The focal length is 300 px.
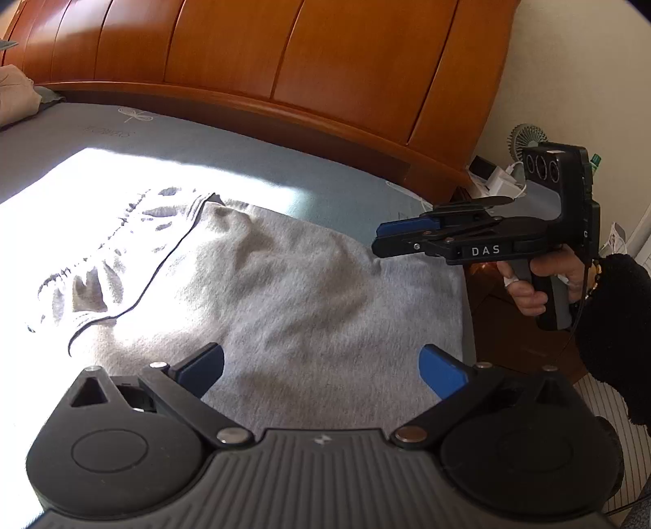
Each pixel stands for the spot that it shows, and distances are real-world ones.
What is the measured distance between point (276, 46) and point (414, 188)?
368 millimetres

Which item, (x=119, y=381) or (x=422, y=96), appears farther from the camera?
(x=422, y=96)

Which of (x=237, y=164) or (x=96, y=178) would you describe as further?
(x=237, y=164)

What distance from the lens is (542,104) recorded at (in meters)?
0.495

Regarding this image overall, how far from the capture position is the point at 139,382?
81 millimetres

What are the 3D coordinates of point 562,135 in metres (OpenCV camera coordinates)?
(0.598, -0.349, 0.518)

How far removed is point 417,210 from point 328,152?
202mm

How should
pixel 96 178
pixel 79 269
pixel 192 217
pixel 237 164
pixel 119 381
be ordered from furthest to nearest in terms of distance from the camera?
pixel 237 164 > pixel 96 178 > pixel 192 217 > pixel 79 269 > pixel 119 381

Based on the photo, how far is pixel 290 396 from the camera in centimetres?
16.2

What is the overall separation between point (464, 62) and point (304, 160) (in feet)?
1.063

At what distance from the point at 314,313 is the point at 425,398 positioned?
0.098 meters

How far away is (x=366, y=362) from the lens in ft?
0.649

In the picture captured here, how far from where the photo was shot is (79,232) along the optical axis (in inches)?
8.82

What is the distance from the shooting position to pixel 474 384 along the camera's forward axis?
0.080 m

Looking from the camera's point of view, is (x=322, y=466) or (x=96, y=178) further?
(x=96, y=178)

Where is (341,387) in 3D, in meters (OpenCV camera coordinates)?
(0.012, 0.068, 0.178)

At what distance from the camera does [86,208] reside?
0.816 feet

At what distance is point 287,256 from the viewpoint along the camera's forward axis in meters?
0.232

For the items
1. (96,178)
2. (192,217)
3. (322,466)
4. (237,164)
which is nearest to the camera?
(322,466)

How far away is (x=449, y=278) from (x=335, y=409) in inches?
7.43

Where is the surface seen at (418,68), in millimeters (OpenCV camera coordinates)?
(157, -340, 399)

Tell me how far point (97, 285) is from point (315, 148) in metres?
0.460

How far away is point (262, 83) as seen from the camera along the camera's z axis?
0.475 meters
